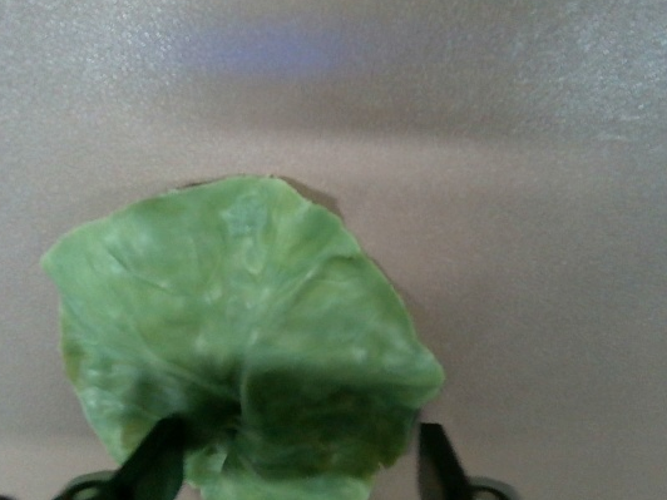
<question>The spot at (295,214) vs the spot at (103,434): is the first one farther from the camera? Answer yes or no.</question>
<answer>No.</answer>
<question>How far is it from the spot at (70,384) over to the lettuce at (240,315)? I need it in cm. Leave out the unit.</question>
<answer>6.3</answer>
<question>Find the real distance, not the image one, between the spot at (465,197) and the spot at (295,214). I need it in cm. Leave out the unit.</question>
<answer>4.4</answer>
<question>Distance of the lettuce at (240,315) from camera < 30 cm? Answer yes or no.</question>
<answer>Yes.</answer>
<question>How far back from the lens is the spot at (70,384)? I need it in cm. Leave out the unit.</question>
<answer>14.8</answer>
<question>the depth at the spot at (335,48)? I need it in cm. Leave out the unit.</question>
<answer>11.2</answer>
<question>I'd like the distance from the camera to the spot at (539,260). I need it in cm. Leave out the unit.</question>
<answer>13.1</answer>
